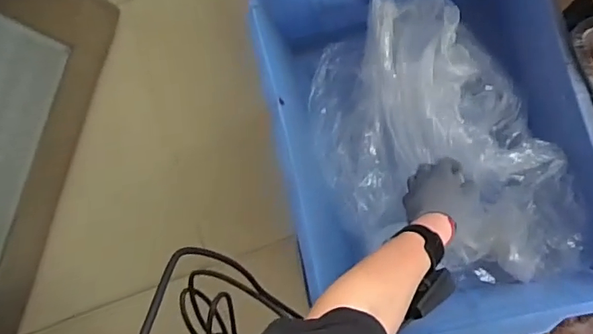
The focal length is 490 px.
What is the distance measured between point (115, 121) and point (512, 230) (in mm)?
1059

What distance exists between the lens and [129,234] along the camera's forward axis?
1.491 m

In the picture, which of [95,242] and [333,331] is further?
[95,242]

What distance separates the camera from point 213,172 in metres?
1.619

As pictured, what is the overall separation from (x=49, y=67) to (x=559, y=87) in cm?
103.3

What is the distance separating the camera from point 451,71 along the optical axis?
0.659m

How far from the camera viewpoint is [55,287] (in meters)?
1.386

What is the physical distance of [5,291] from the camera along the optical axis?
49.96 inches

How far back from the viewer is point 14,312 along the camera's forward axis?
1.330 metres

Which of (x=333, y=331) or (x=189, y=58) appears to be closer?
(x=333, y=331)

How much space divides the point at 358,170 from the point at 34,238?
911 mm

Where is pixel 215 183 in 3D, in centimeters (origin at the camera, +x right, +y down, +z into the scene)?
(-25.2, 4.8, 163.3)

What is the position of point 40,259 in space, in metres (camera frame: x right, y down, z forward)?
(-0.630, 0.224, 1.331)

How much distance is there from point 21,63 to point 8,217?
1.146ft

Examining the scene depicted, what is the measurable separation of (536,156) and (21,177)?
3.530 feet

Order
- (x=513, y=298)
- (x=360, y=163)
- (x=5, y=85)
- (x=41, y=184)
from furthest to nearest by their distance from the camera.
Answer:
(x=41, y=184)
(x=5, y=85)
(x=360, y=163)
(x=513, y=298)

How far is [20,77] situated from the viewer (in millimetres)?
1074

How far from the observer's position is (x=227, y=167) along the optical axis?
1.646 m

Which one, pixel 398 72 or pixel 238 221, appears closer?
pixel 398 72

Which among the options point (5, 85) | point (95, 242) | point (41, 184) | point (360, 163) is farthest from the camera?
point (95, 242)

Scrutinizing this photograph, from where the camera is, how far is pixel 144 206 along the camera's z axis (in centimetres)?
149.7

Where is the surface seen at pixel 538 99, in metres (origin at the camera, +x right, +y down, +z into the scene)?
(0.363, -0.100, 0.691)

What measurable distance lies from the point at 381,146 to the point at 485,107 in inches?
6.65
